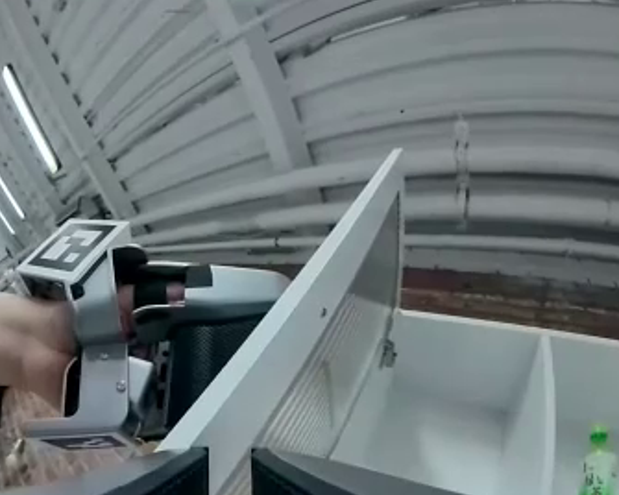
How far away from the viewer does the spot at 468,144 sit (feet)? -> 3.0 feet, roughly.
Do you think the spot at 8,163 or the spot at 30,95 is closer to the camera? -> the spot at 30,95
Say whether the spot at 194,143 is located less than 11 feet from the camera that shot this. Reply YES or NO. -> YES
If you stretched a string from the spot at 468,144 straight to the spot at 36,115, how long would it be (feet)? -> 10.8 feet or so.
I need the actual distance from the spot at 239,69 to the spot at 30,95, not the on-screen one. Measure in feet. -> The distance is about 8.3 feet.
How far away from the viewer does the spot at 239,69 sit (feet)? -> The depth is 4.1 feet.
